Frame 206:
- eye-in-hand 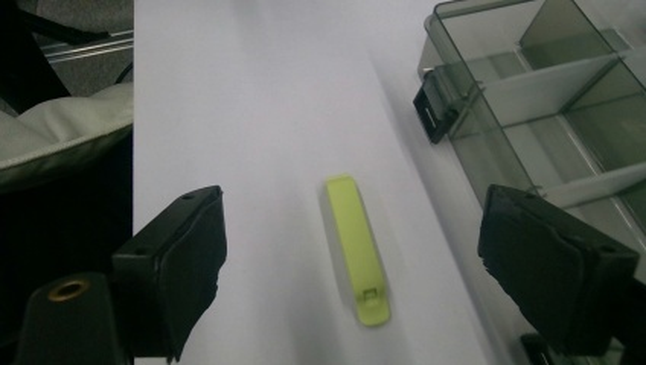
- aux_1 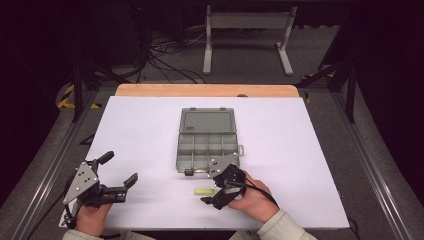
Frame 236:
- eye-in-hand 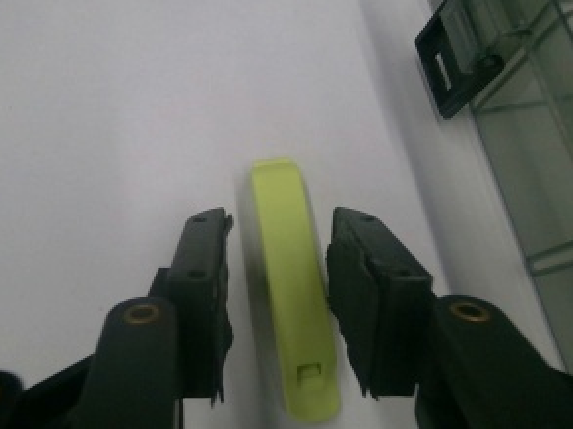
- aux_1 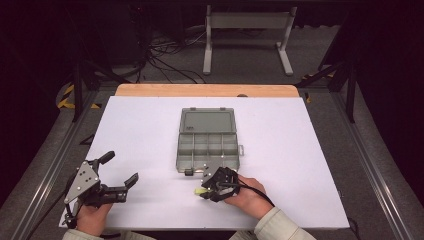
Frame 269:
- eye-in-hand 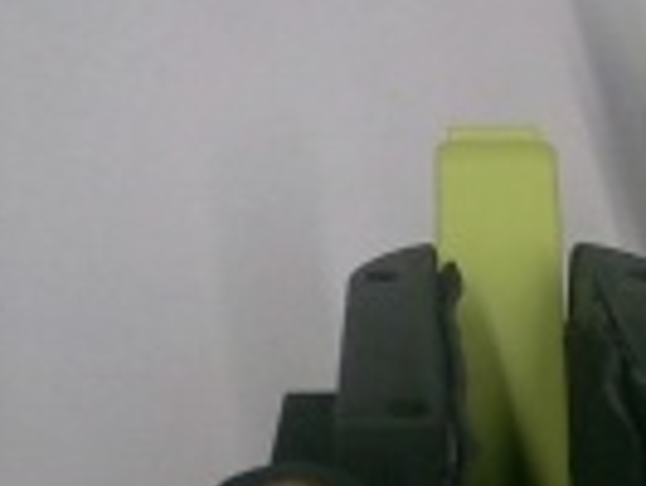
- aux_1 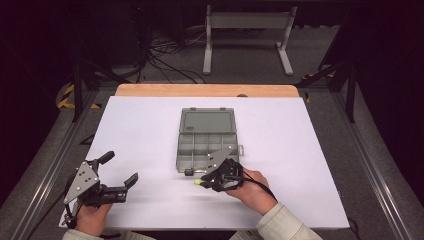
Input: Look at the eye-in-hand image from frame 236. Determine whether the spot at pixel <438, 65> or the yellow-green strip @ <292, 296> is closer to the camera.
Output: Going with the yellow-green strip @ <292, 296>.
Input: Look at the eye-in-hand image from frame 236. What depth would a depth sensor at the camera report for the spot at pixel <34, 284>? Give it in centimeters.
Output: About 11.0 cm from the camera.
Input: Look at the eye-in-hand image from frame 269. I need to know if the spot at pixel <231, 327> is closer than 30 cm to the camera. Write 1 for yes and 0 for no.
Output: 1
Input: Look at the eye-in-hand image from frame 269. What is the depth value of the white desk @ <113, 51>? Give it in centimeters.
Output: 19.3 cm.
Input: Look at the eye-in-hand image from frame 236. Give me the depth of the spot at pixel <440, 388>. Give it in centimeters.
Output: It's 6.7 cm away.
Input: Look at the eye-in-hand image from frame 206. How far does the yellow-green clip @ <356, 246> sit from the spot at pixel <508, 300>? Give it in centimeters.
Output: The distance is about 6.8 cm.
